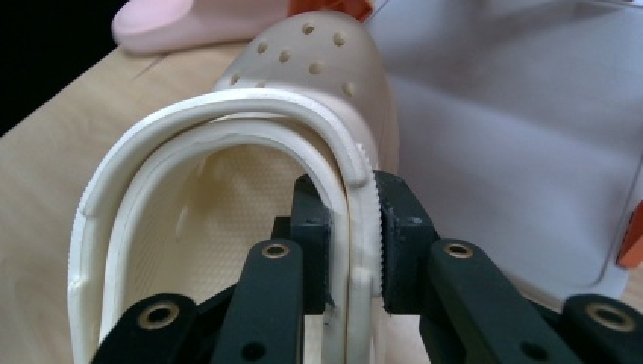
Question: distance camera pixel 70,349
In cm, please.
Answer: 20.7 cm

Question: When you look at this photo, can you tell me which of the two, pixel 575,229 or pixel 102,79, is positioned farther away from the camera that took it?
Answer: Pixel 102,79

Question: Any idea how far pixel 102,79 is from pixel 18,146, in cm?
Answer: 10.2 cm

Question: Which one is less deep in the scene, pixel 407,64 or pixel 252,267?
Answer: Pixel 252,267

